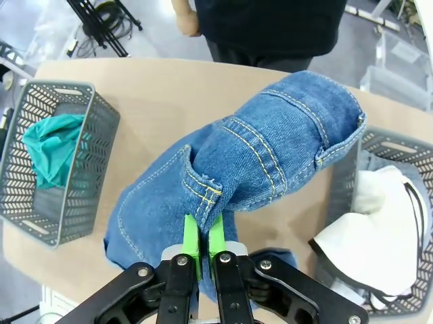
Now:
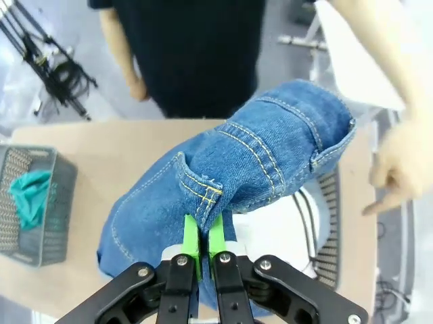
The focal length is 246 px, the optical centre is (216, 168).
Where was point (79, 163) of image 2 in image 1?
[122, 108]
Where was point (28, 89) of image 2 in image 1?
[63, 28]
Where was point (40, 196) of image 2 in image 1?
[65, 149]
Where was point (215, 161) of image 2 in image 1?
moved
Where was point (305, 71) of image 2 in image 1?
[371, 46]
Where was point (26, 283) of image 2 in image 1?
[37, 254]
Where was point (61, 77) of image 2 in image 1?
[102, 16]
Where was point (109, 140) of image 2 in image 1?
[167, 83]
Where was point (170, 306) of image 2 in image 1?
on the gripper
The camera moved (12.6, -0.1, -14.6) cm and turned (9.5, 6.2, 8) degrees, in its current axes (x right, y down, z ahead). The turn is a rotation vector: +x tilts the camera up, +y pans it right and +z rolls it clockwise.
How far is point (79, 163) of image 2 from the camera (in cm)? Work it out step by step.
In image 1: (122, 108)
Lens distortion: too large to triangulate
Estimated depth: about 62.9 cm
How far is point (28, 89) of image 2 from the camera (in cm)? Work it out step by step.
In image 1: (63, 28)
Lens distortion: too large to triangulate
Estimated depth: about 162.0 cm
